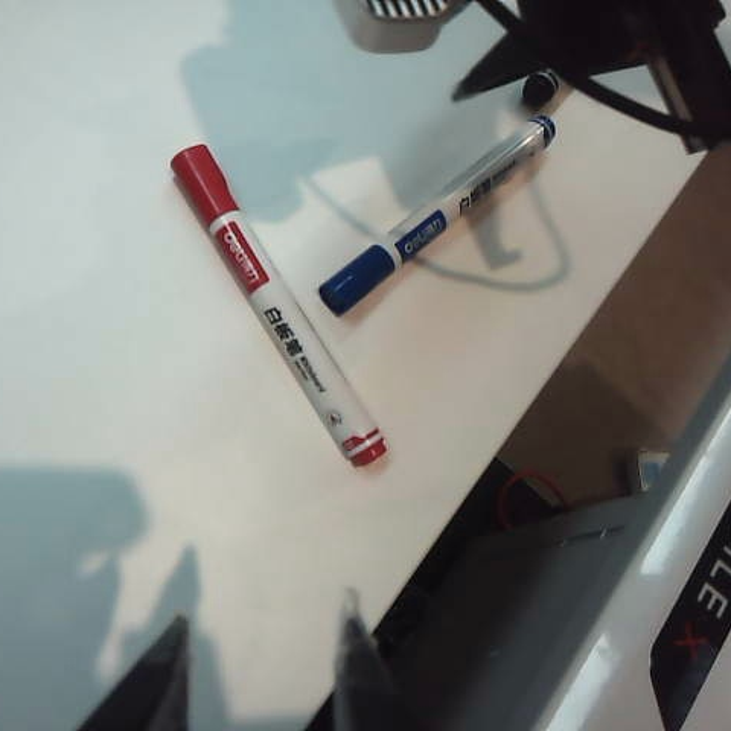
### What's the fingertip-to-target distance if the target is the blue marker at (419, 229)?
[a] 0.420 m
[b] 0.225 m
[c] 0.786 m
[b] 0.225 m

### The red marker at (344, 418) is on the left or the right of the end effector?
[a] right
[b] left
[a] right

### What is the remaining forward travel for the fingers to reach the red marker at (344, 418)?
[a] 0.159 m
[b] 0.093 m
[a] 0.159 m

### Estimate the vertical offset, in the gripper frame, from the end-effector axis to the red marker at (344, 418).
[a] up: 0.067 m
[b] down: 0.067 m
[b] down: 0.067 m

